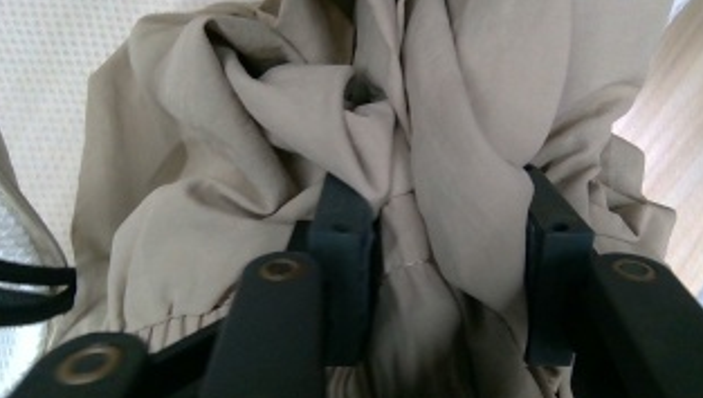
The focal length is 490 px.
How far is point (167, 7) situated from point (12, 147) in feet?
0.29

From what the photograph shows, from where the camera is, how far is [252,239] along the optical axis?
0.354ft

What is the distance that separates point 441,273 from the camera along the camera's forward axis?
0.09m

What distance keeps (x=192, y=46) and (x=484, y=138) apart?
0.219 feet

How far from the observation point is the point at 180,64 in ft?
0.37

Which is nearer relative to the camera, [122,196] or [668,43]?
[122,196]

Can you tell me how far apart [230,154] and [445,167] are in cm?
5.2

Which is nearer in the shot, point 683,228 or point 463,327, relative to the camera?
point 463,327

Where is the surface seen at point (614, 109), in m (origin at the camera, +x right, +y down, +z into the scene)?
(0.062, -0.021, 0.110)

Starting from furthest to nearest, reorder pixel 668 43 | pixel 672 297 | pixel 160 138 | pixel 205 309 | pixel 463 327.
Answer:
1. pixel 668 43
2. pixel 160 138
3. pixel 205 309
4. pixel 463 327
5. pixel 672 297

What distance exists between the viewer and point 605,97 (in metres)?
0.11

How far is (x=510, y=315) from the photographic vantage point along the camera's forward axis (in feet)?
0.27

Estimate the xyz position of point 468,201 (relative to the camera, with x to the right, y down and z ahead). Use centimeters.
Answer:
(2.1, 0.0, 8.5)

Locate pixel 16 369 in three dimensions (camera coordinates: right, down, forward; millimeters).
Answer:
(-143, 74, 224)

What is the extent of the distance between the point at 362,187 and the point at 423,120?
17 millimetres

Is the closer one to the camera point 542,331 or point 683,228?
point 542,331

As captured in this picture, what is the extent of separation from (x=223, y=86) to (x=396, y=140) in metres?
0.04

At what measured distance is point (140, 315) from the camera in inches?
4.38

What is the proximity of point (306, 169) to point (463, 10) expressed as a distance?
5.0cm

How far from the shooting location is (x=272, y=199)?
11.2 cm

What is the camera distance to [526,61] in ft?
0.29

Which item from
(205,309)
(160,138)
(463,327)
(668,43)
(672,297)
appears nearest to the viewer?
(672,297)

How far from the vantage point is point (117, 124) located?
5.64 inches
